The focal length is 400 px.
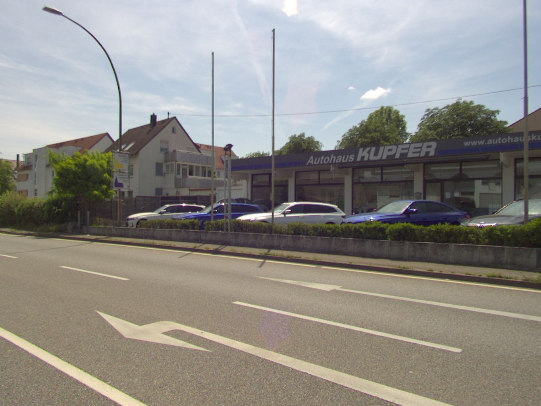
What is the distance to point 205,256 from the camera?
1160 cm

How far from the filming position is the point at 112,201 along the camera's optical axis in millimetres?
23412

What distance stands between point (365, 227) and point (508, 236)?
3.15m

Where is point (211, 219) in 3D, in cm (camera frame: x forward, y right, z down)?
(1793, -270, 75)

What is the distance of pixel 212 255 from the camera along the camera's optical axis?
39.0 feet

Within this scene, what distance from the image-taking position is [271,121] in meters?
13.4

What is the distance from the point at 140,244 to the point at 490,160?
16.7 metres

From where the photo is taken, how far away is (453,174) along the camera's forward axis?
22534mm

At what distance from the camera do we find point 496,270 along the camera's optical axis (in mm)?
8170

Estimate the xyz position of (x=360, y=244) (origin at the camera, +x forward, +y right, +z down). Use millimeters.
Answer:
(10665, 2348, 1057)

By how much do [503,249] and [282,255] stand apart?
5.02 meters

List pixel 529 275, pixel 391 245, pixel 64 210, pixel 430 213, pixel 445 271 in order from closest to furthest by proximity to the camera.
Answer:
pixel 529 275, pixel 445 271, pixel 391 245, pixel 430 213, pixel 64 210

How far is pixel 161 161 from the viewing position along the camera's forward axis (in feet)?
146

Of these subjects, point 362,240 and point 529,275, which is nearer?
point 529,275

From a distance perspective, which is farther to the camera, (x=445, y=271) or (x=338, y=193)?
(x=338, y=193)

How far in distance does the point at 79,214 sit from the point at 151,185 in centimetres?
2252

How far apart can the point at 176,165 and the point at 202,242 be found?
30.5 metres

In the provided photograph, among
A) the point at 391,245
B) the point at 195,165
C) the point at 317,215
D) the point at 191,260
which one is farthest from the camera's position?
the point at 195,165

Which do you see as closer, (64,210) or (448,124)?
(64,210)

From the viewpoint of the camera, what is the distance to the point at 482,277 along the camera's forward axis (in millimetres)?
7677

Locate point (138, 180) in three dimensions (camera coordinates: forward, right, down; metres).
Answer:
(42.39, -14.46, -2.39)

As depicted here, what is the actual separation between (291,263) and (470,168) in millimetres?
14664

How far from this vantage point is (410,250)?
9.84m
